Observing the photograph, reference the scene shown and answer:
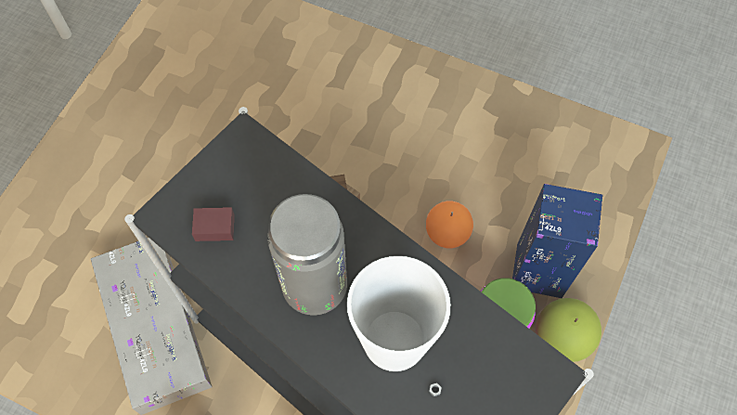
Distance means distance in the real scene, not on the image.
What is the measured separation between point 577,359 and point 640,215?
0.251 m

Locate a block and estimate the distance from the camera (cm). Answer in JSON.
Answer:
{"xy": [213, 224], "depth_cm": 74.9}

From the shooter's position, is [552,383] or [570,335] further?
[570,335]

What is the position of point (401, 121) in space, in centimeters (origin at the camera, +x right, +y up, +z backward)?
(4.9, 12.9, -120.2)

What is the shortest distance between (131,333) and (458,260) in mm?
444

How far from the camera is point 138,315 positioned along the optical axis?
1.029 m

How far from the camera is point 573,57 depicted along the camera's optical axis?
1997 mm

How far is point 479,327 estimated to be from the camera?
72.5 cm

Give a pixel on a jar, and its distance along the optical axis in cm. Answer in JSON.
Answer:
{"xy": [308, 253], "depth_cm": 60.6}

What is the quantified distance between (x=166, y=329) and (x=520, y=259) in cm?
46.3

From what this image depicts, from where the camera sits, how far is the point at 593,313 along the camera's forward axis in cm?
101.1

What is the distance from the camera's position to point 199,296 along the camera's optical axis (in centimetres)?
90.5

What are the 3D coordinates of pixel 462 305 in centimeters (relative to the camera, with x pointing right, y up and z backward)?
(8.6, -9.0, -73.3)

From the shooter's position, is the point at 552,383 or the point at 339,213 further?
the point at 339,213

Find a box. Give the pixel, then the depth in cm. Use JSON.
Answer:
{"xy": [148, 329], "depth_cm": 102.1}

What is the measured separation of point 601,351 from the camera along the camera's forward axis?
168.5 centimetres

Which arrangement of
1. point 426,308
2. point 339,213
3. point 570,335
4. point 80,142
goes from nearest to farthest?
1. point 426,308
2. point 339,213
3. point 570,335
4. point 80,142

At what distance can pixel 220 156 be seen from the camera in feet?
2.620

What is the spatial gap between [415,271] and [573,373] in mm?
178

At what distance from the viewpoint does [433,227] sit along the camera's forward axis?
1.077 meters
